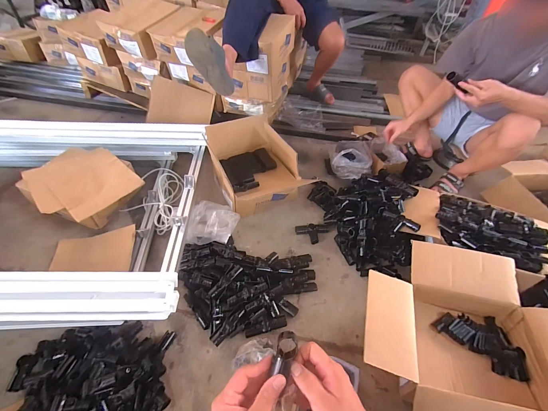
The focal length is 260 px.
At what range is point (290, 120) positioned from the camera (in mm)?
1635

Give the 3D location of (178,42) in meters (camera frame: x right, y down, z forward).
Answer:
(-0.440, -0.753, 1.224)

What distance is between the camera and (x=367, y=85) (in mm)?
2059

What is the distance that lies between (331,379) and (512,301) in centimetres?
73.0

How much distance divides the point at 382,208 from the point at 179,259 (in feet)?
2.49

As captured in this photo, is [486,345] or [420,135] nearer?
[486,345]

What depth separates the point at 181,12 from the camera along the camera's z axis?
1495 mm

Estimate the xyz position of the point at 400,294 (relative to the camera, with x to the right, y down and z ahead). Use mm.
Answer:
(355, 250, 744)

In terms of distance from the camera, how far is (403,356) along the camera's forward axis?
645 millimetres

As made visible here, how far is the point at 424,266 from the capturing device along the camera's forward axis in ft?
2.65

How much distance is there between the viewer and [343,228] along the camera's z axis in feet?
3.46

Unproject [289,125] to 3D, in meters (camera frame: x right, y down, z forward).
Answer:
(0.099, -0.505, 1.664)

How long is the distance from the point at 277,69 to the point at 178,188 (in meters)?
0.74

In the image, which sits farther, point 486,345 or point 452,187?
point 452,187

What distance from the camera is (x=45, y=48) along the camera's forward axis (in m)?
1.96

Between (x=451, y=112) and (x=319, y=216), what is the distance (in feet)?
2.90

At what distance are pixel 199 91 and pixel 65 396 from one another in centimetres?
132.4

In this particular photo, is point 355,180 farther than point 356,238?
Yes

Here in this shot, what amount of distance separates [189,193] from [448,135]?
1341 millimetres

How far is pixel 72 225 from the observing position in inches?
41.71

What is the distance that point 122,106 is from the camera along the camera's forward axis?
1.68 meters

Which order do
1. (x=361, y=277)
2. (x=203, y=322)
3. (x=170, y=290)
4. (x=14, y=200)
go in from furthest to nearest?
1. (x=14, y=200)
2. (x=361, y=277)
3. (x=203, y=322)
4. (x=170, y=290)

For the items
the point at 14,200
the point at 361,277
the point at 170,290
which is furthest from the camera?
the point at 14,200
